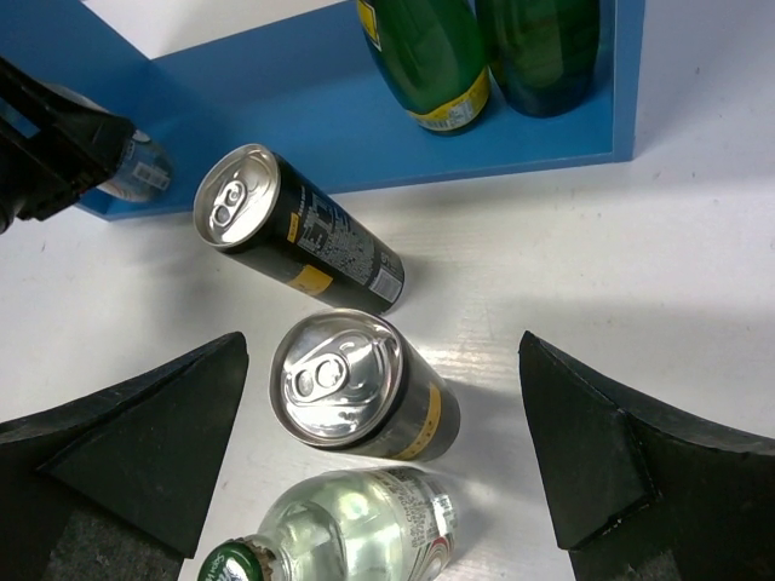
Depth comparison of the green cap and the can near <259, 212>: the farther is the can.
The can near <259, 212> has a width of 5.2 cm.
